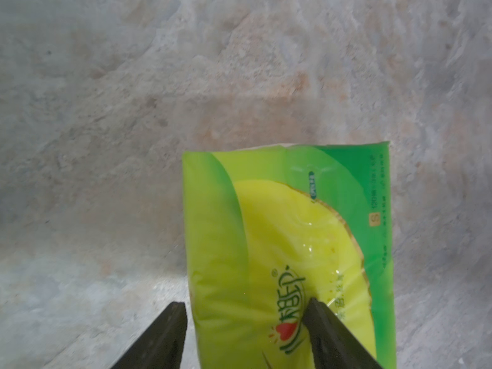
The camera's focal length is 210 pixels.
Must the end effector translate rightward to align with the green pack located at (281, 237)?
Yes
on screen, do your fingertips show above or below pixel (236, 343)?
Above
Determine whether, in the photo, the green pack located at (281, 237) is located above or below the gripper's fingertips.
Above
